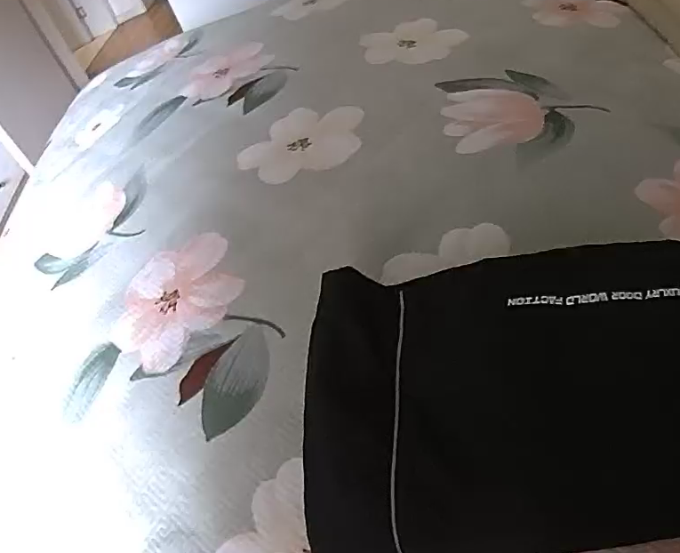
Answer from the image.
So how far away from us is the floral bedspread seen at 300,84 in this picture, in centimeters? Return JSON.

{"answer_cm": 91.9}

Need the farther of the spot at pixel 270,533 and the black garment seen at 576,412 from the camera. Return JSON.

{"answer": "spot at pixel 270,533"}

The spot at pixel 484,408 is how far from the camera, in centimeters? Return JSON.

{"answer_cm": 43.4}

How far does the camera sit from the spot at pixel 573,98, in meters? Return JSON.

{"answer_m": 0.716}

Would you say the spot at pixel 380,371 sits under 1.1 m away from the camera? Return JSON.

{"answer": true}

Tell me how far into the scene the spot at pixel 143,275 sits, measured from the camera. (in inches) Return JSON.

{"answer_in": 28.9}

